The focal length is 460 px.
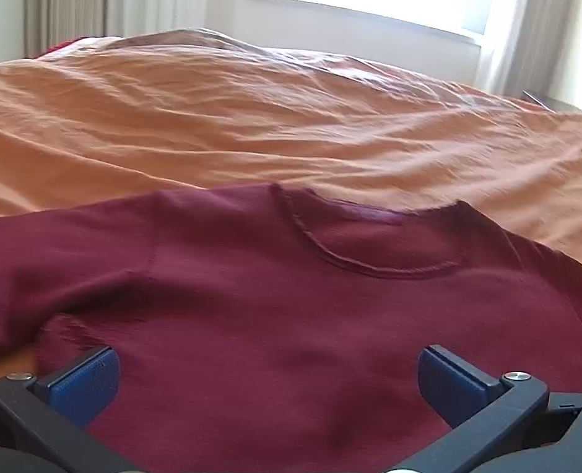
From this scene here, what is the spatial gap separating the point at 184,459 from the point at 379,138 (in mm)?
451

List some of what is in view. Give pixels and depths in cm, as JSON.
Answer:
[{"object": "dark red sweater", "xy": [263, 306], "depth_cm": 29.7}, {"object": "orange bedspread", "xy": [200, 120], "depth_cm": 50.4}]

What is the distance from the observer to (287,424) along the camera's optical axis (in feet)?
0.745

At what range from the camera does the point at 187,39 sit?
0.690 meters

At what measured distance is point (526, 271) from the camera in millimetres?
385

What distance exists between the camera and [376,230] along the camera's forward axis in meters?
0.376

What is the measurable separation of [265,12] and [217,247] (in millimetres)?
2473

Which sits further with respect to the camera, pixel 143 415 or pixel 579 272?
pixel 579 272

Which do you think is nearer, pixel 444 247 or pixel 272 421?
pixel 272 421

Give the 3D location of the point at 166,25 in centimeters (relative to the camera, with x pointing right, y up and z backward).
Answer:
(-68.7, 118.9, -235.9)

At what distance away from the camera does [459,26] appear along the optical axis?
9.655ft

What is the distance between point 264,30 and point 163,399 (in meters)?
2.612

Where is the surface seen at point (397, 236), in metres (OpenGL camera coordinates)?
(0.087, 0.000, -0.376)

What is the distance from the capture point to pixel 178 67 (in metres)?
0.566

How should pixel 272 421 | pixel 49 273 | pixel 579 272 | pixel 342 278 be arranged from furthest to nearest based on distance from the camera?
pixel 579 272 → pixel 342 278 → pixel 49 273 → pixel 272 421

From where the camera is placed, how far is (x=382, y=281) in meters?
0.337

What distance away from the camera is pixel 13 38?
2165mm

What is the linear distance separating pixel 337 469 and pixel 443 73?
9.312ft
